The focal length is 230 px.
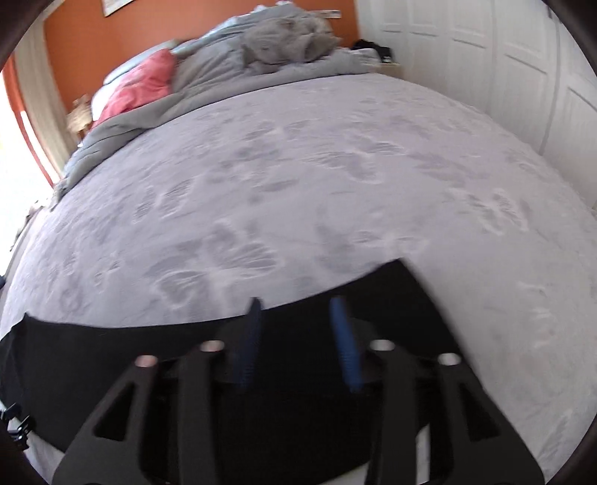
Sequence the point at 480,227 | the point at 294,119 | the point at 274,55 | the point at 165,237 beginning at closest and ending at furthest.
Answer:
the point at 480,227 < the point at 165,237 < the point at 294,119 < the point at 274,55

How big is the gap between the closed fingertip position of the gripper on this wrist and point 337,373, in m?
0.064

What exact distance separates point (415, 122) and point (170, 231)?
52.3cm

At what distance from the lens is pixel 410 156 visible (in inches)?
12.64

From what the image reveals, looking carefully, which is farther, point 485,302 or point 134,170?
point 134,170

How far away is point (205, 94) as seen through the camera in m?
0.775

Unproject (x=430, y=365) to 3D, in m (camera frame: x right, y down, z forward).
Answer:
(0.046, 0.043, 0.062)

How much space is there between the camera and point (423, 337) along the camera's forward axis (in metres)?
0.135

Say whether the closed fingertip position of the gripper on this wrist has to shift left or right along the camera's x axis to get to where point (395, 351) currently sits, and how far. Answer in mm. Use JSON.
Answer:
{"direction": "right", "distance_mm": 34}

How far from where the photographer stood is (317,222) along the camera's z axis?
254 mm

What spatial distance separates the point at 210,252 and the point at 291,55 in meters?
0.984

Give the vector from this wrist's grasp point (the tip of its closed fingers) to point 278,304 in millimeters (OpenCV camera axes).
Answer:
(-17, 17, 67)

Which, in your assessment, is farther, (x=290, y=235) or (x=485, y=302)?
(x=290, y=235)

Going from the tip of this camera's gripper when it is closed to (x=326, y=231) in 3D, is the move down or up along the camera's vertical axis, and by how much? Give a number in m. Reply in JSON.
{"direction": "up", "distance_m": 0.049}

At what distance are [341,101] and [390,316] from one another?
593 millimetres

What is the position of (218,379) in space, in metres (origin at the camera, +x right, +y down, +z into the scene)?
(-0.025, 0.044, 0.061)

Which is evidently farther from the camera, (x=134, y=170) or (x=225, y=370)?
(x=134, y=170)

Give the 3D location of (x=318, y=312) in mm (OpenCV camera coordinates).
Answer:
(17, 56, 179)

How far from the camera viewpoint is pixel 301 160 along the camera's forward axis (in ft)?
1.137

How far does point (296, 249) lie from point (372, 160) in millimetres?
198

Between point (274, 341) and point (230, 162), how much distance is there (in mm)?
320

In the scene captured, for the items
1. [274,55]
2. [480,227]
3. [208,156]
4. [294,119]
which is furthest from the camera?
[274,55]

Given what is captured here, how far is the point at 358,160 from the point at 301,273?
210 mm

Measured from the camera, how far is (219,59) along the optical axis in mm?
862

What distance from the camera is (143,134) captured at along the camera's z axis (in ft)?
2.399

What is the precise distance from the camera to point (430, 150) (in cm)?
33.0

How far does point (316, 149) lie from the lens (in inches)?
14.36
